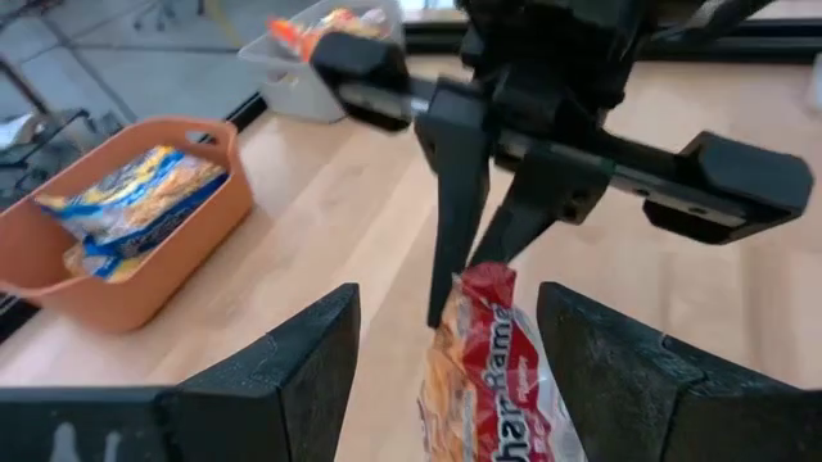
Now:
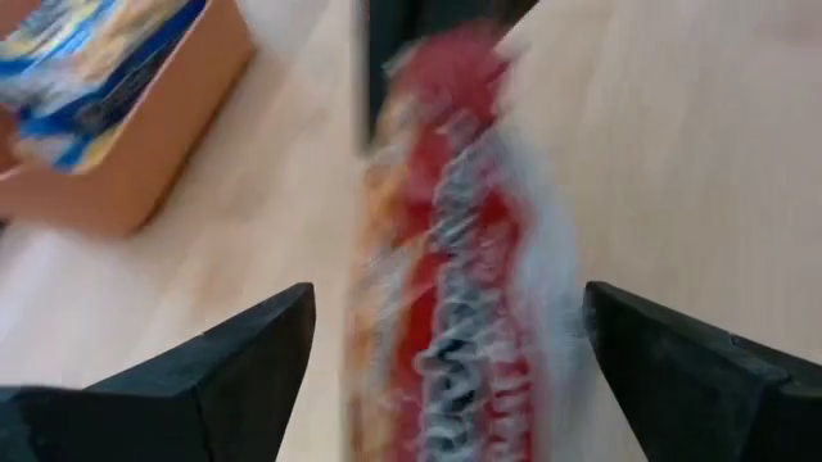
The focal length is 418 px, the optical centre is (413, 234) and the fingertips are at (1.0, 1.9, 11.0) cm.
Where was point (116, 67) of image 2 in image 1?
[158, 216]
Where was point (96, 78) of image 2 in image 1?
[143, 222]
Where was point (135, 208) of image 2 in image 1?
[139, 314]
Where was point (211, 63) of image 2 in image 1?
[221, 217]
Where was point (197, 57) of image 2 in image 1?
[212, 213]
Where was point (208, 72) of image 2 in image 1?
[217, 222]
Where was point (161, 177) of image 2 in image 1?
[163, 294]
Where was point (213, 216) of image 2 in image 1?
[195, 324]
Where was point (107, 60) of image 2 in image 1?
[153, 211]
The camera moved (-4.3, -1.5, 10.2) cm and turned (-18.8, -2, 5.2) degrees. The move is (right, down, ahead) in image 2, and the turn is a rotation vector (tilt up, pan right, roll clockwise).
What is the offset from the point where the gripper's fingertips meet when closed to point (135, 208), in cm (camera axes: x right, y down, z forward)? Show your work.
In image 1: (139, 314)
Lens distortion: small
Corrected for the turn = (139, 314) rotated by (18.8, 2, -5.2) degrees = (166, 198)
Disparity in x = 166 − 135 = 31 px
Pixels from centre = 166 − 413 = -247 px
Depth = (focal length × move right − pixels from centre × move ahead) ÷ disparity = (418 × (-4.3) − (-247) × 10.2) ÷ 31 = (-1797.4 − (-2519.4)) ÷ 31 = 722 ÷ 31 = 23.3 cm
Right of the camera ≈ -15.8 cm
Down from the camera ≈ -1.5 cm
Offset = (right, down, depth) − fingertips = (-15.8, -1.5, 23.3) − (1.0, 1.9, 11.0) = (-16.8, -3.4, 12.3) cm
Would closing now pinch that exact spot? no
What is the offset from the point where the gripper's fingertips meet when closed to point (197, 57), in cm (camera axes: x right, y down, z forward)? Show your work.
In image 1: (212, 213)
Lens distortion: small, but the point shifts too little to triangulate reliably
Depth by eye ≈ 24.5 cm
Right of the camera ≈ -12.9 cm
Down from the camera ≈ -10.6 cm
Offset = (right, down, depth) − fingertips = (-12.9, -10.6, 24.5) − (1.0, 1.9, 11.0) = (-13.9, -12.5, 13.5) cm
Would closing now pinch that exact spot? no
